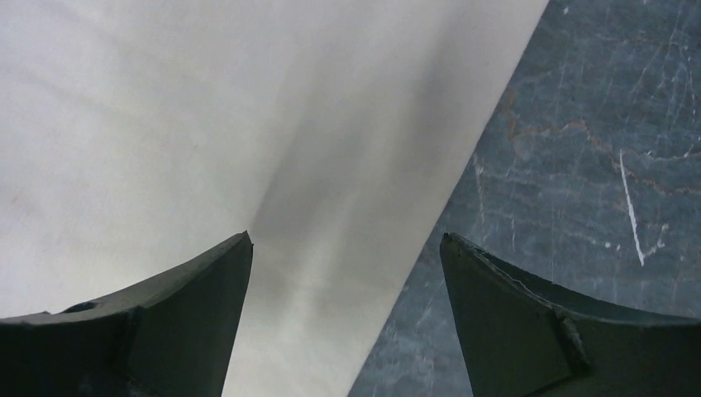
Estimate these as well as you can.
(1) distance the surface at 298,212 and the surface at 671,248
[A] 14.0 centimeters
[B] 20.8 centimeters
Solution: B
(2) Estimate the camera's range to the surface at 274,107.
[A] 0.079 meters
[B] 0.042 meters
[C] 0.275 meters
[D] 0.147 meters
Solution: D
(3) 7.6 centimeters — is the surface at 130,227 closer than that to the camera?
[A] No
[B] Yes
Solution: A
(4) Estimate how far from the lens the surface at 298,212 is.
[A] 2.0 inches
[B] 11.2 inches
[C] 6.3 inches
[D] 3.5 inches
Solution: C
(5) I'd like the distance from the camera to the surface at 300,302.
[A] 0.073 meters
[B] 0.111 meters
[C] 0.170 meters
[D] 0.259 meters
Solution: C
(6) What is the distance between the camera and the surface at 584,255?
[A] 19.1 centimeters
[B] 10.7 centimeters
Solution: A
